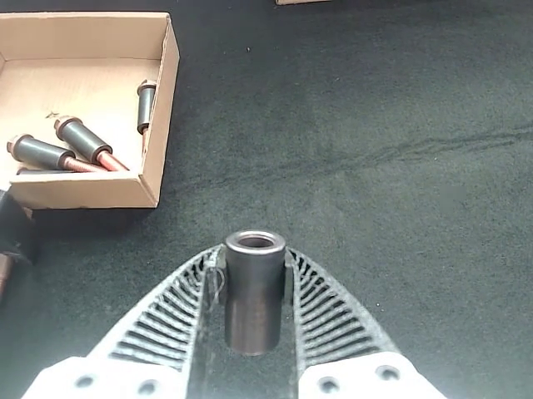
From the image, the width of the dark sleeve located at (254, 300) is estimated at 2 cm.
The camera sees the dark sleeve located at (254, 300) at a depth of 12 cm.
